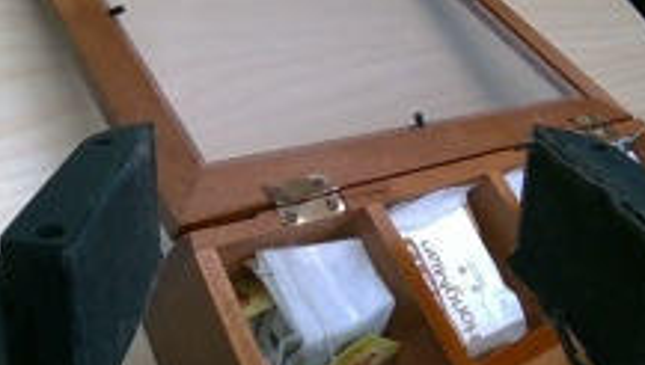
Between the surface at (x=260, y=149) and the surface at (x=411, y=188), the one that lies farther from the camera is the surface at (x=260, y=149).
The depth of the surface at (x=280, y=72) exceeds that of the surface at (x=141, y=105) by 9.9 cm.
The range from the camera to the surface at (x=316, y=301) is 18.5 cm.
